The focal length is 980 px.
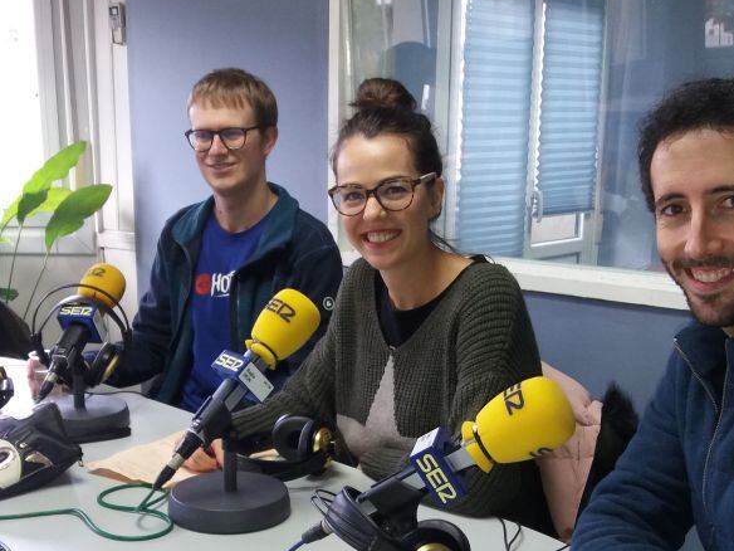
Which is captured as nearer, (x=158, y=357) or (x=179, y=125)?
(x=158, y=357)

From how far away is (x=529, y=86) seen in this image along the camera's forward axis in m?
2.91

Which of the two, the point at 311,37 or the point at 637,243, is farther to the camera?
the point at 311,37

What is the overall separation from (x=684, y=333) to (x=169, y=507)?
2.55 feet

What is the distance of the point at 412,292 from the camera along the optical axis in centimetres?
177

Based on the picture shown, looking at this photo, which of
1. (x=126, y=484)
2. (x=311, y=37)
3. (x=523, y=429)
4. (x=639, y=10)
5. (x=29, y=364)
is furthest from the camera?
(x=311, y=37)

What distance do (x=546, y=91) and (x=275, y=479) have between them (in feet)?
5.70

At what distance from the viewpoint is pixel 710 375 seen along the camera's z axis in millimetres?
1259

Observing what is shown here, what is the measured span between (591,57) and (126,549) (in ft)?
6.51

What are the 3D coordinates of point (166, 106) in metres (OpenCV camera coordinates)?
(-0.77, -0.64, 3.79)

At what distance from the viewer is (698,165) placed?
46.9 inches

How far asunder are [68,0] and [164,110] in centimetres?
66

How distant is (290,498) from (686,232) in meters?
0.72

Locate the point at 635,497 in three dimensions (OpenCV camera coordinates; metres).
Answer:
(0.36, 0.30, 1.29)

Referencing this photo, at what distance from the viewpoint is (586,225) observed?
2812 mm

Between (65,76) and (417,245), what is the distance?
274cm

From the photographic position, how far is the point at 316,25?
3.32m

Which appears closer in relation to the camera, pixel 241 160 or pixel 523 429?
pixel 523 429

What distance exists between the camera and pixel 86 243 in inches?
161

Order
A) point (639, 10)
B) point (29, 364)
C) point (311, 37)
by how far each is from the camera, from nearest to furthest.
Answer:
1. point (29, 364)
2. point (639, 10)
3. point (311, 37)

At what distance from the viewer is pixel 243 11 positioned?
11.5 feet

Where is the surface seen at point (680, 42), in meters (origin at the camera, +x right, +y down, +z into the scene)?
(0.81, -0.60, 2.59)

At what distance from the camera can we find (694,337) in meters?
1.28
